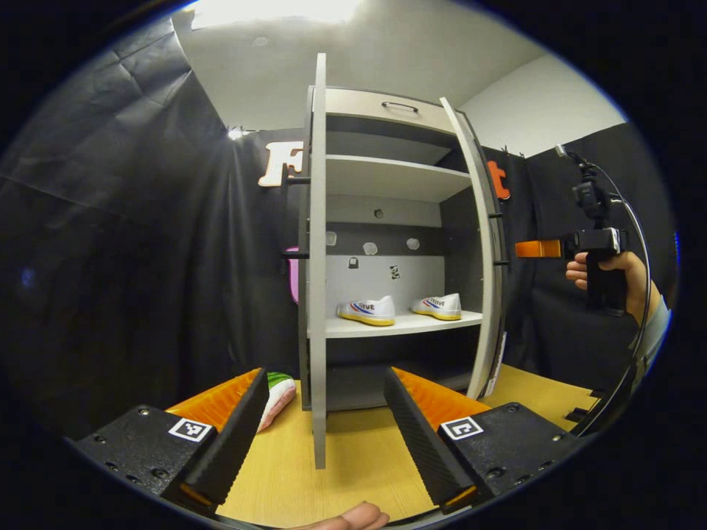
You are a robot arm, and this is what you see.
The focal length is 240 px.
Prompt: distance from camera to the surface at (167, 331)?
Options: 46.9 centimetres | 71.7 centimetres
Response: 46.9 centimetres

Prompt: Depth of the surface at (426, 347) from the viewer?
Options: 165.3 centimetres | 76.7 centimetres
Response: 76.7 centimetres

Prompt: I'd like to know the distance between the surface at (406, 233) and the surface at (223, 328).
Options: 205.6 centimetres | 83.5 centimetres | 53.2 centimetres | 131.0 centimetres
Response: 83.5 centimetres

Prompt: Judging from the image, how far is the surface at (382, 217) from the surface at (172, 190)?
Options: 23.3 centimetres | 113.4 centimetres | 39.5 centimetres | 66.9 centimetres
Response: 66.9 centimetres

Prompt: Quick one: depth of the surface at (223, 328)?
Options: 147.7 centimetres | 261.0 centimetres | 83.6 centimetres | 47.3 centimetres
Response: 83.6 centimetres

